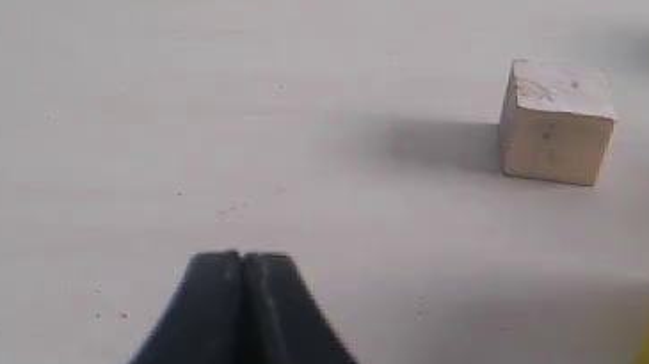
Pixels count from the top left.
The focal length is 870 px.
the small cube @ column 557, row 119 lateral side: right
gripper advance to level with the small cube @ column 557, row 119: 9.7 in
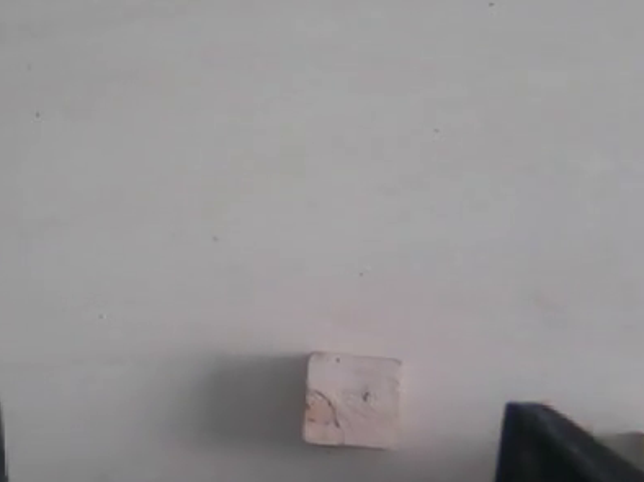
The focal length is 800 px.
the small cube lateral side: right
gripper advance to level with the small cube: 7.8 in
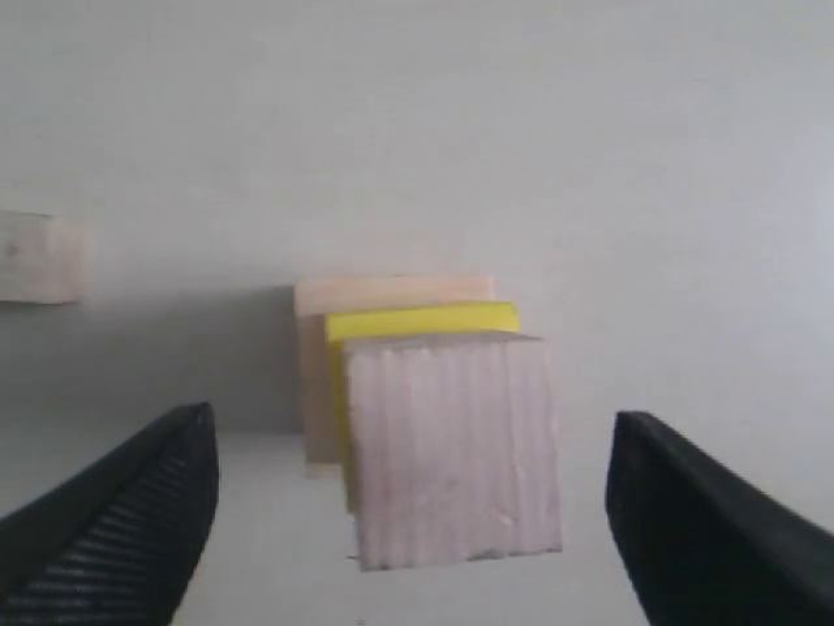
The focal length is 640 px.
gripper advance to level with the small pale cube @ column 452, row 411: 1.1 in
